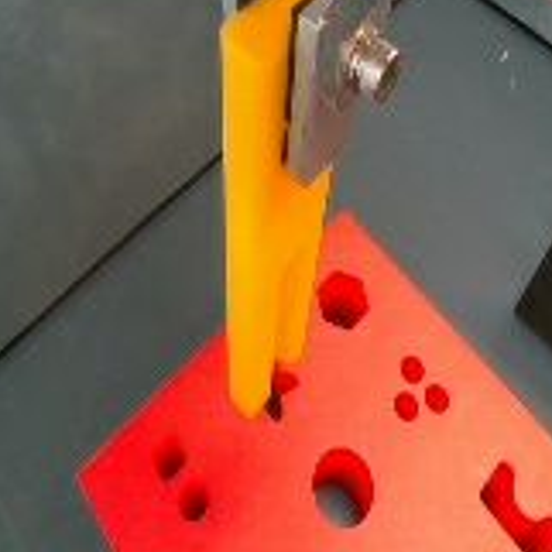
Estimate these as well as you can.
Query: Looking at this photo, what's the depth of pixel column 279, row 231? Round it.
Result: 17 cm
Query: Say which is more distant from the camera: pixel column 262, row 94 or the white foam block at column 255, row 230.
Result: I can't tell, because I don't see any white foam block.
Query: please estimate depth for pixel column 173, row 145
Round it.
Result: 46 cm
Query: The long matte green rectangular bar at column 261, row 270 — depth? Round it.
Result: I'd need a view that shows the long matte green rectangular bar, and this one doesn't.
